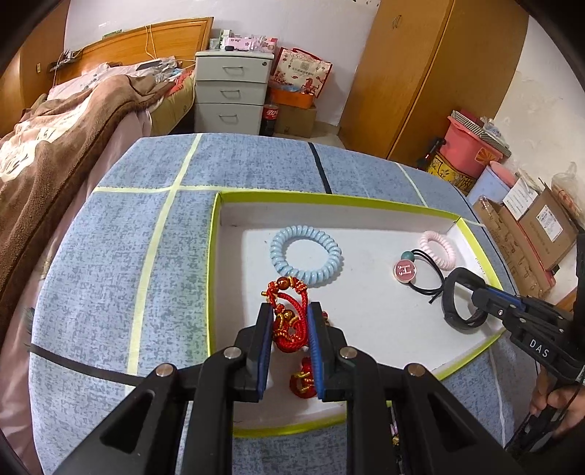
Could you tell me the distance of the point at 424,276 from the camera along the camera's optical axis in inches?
7.25

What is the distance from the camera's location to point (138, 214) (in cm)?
16.1

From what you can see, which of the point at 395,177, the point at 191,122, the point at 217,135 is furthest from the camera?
the point at 191,122

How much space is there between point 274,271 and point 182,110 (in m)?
1.10

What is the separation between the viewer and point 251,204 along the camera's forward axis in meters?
0.16

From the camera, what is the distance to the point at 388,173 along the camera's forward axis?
292mm

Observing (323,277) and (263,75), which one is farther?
(263,75)

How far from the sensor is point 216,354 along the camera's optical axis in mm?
72

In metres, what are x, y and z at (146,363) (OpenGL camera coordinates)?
(-0.082, -0.065, -0.099)

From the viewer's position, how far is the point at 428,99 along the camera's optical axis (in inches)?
26.66

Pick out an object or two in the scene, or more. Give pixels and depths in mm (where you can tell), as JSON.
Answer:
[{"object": "round charm", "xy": [405, 269], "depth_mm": 173}, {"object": "bed", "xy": [55, 146]}, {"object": "blue coil hair tie", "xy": [306, 256]}, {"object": "black wristband", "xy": [457, 300]}, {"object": "pink coil hair tie", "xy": [438, 249]}, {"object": "red knotted cord bracelet", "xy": [293, 331]}]

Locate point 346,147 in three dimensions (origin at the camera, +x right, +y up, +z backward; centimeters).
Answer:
(40.5, 73.5, -143.5)

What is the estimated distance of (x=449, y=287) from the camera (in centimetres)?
15.9

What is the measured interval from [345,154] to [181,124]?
1.04 m

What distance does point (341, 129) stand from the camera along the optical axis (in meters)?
1.50

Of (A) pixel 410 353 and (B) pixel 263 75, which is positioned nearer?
(A) pixel 410 353

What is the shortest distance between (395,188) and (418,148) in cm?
89.0

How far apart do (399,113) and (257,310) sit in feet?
3.58
